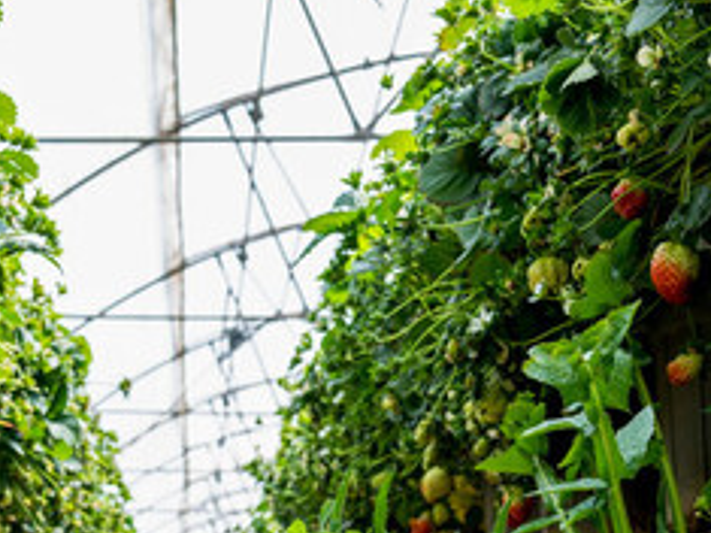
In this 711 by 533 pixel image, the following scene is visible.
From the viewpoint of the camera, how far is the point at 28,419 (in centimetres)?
570

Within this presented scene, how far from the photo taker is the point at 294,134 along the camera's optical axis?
1115cm

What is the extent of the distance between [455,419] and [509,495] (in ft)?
2.04

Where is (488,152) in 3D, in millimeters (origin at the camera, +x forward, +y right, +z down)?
(4003, 392, -331)

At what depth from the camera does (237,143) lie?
36.7 ft

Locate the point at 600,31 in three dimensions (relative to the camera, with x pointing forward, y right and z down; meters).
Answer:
(3.31, 0.59, -0.56)

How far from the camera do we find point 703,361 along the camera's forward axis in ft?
11.5

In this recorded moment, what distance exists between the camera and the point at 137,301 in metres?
15.1

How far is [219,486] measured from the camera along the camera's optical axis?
2485cm

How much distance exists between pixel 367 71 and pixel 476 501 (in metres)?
5.71

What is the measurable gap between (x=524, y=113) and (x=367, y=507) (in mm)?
3257

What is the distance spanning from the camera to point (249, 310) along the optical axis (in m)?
16.0

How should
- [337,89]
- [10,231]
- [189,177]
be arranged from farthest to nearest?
[189,177]
[337,89]
[10,231]

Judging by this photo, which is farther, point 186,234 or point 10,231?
point 186,234

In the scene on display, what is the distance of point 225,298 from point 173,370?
281cm

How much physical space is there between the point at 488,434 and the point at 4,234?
1887 mm

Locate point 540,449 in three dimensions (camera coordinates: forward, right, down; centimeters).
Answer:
(306, 43, 43)

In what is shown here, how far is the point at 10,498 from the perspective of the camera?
249 inches

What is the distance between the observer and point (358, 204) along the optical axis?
5.61m

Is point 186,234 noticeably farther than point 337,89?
Yes

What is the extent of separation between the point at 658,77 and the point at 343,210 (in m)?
2.34

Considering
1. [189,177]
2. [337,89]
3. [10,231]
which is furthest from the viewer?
[189,177]
